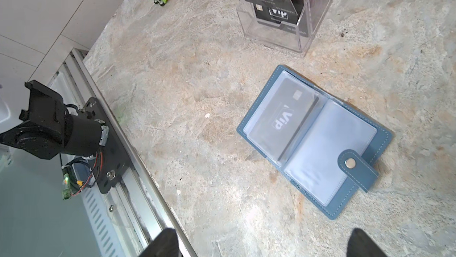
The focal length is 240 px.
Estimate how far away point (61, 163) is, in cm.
50.0
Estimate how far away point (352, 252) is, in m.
0.083
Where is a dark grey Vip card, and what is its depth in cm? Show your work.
Position in the image: (292, 102)
Edge pixels: (262, 149), (302, 86)
Span in the image = √((302 − 262)² + (149 − 86)²) = 75 px
Actual span ≈ 8.9 cm
Depth = focal length × actual span ÷ span in the image = 240 × 8.9 ÷ 75 = 28.5 cm
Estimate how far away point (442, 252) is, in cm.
21.1
